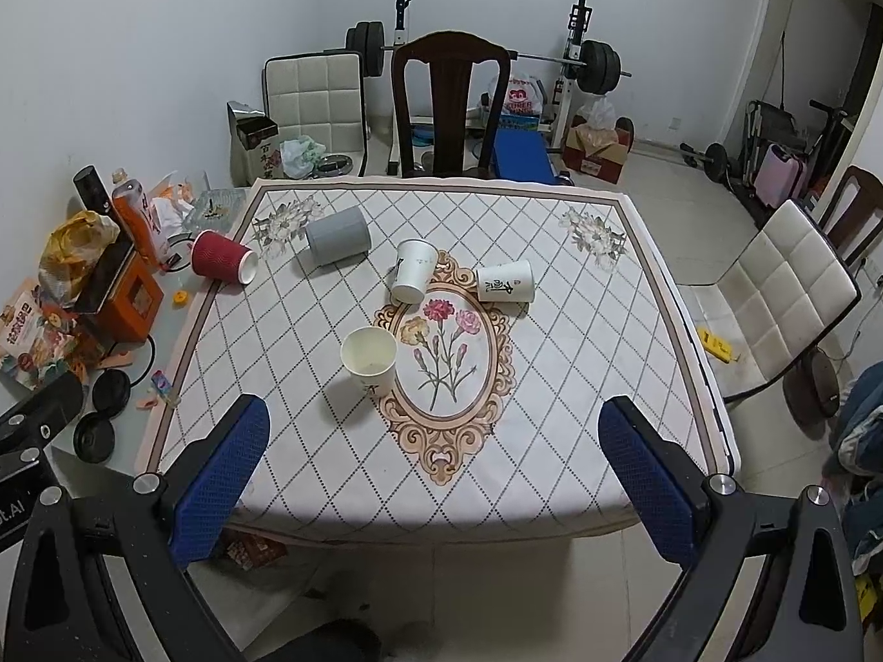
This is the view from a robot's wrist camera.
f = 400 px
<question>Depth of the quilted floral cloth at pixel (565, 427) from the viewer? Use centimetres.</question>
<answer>52.8 centimetres</answer>
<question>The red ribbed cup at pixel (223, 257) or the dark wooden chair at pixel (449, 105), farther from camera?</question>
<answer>The dark wooden chair</answer>
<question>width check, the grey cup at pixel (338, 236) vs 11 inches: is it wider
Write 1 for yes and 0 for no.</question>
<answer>0</answer>
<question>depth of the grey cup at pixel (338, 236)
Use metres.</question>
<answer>0.717 metres</answer>
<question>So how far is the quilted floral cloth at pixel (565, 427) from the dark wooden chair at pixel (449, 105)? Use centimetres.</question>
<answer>127.2 centimetres</answer>
